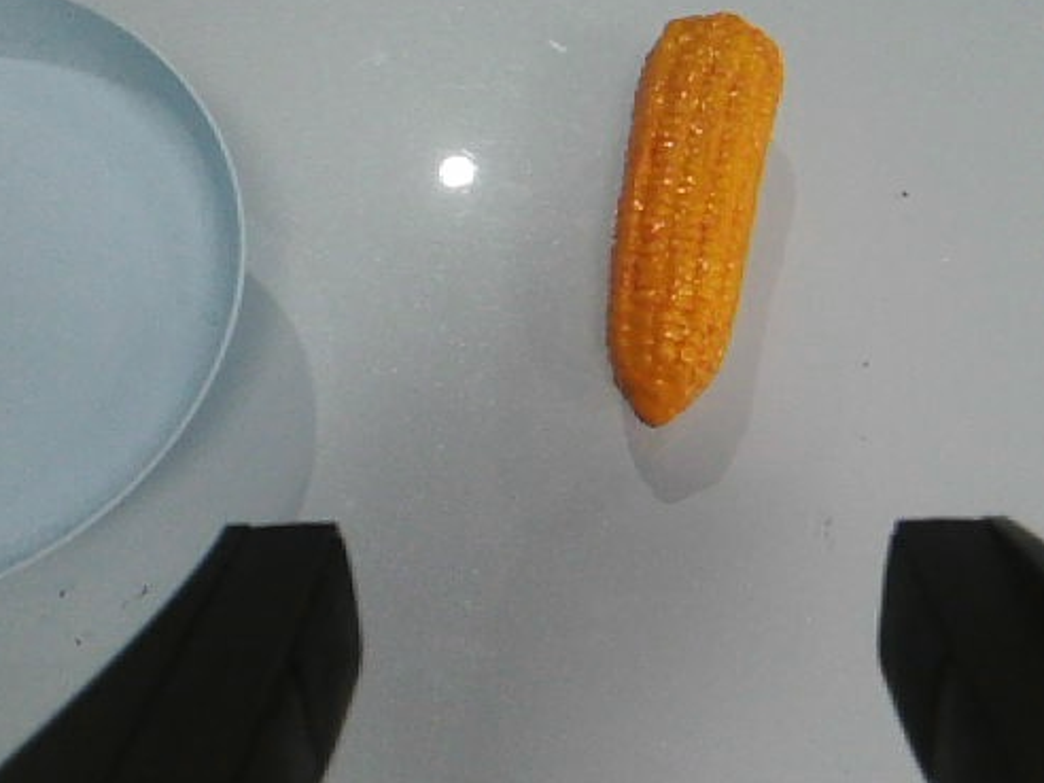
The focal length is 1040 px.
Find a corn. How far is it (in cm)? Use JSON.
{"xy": [711, 81], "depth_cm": 32.6}
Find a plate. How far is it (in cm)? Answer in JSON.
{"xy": [79, 185], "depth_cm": 36.1}
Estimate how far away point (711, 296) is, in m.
0.306
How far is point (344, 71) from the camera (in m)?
0.381
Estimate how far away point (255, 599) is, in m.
0.094
